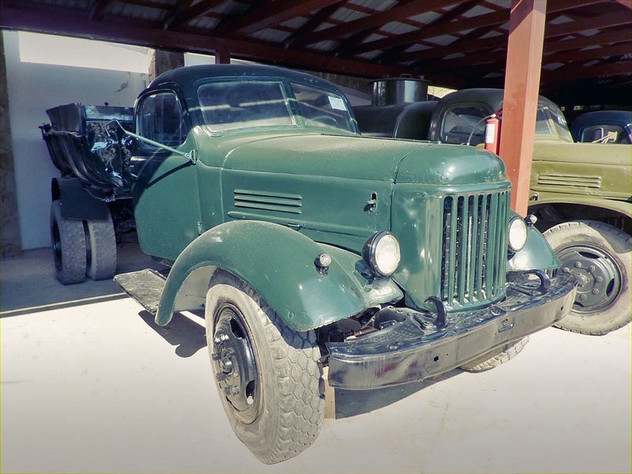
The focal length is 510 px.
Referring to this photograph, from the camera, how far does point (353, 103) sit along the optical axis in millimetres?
11477

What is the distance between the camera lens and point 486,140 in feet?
14.8

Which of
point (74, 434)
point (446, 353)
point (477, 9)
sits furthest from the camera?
point (477, 9)

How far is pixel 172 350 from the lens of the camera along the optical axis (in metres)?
3.74

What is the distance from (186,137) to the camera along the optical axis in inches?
139

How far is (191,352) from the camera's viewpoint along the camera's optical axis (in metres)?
3.69

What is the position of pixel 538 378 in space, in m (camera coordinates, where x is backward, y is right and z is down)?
(-3.33, 1.45, 0.92)

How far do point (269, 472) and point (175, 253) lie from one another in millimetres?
1924

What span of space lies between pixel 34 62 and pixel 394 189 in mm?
6391

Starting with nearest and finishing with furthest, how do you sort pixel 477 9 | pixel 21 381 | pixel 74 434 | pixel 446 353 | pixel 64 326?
pixel 446 353 < pixel 74 434 < pixel 21 381 < pixel 64 326 < pixel 477 9

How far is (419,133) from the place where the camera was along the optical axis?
6.06 m

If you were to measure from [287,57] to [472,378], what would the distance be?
705cm

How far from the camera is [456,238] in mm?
2545

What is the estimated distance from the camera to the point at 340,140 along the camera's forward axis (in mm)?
3160

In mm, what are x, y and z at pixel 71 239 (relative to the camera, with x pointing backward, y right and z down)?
(-5141, -2450, 28)

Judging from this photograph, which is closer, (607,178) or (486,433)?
(486,433)

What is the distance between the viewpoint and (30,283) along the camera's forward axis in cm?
534

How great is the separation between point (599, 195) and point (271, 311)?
3.28 metres

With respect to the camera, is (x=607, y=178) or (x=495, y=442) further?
(x=607, y=178)

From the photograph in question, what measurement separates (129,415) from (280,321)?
1.19 meters

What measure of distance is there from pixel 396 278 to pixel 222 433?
123 centimetres

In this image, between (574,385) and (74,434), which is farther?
(574,385)

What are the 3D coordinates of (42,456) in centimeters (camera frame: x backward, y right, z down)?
(-249, -133, 106)
